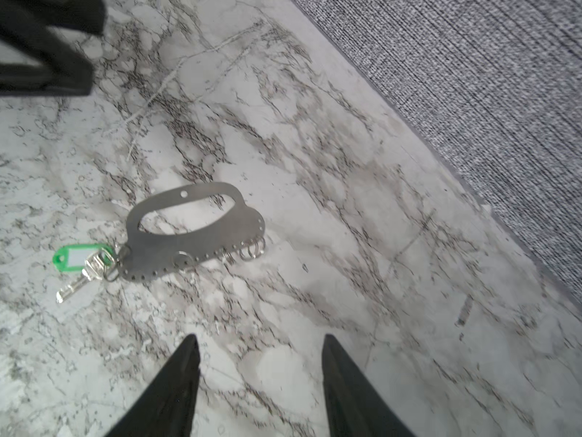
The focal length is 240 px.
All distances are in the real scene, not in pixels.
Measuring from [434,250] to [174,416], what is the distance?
1.148 ft

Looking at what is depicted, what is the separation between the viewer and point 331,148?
345mm

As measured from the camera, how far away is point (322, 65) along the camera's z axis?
0.40m

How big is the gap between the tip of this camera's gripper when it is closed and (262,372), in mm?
162

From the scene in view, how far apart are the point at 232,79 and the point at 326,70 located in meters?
0.16

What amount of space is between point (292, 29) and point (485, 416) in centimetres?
54.3

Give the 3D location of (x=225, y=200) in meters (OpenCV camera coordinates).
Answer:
(-0.076, -0.020, 0.272)

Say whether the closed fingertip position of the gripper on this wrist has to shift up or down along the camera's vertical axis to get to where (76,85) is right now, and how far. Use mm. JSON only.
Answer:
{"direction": "up", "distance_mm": 96}

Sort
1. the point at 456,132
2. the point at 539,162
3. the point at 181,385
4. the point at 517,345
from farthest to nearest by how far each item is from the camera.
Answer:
the point at 456,132
the point at 539,162
the point at 517,345
the point at 181,385

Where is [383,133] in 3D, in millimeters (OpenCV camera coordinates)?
(137, -121, 387)

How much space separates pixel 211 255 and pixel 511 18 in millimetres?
431

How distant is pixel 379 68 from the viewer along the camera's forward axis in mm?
433

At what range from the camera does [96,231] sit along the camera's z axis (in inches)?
8.62

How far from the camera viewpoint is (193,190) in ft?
0.87

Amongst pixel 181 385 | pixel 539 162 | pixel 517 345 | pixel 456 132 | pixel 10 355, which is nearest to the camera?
pixel 181 385

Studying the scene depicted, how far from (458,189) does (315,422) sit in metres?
0.35

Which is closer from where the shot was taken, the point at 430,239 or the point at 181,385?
the point at 181,385

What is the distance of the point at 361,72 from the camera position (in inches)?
17.88

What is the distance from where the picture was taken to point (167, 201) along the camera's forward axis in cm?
25.0

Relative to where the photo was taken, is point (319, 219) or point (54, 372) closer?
point (54, 372)

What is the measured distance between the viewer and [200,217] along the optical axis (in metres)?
0.26

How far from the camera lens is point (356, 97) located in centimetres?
39.6

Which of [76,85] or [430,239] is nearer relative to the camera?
[76,85]

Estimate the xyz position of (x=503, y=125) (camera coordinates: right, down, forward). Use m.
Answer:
(0.288, -0.121, 0.370)

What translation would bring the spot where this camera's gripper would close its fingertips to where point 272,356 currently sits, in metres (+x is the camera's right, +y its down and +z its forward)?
(-0.007, 0.076, 0.143)

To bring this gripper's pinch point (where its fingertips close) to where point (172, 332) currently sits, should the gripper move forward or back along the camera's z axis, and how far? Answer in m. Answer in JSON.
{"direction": "forward", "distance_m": 0.121}

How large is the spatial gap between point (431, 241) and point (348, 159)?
0.484 ft
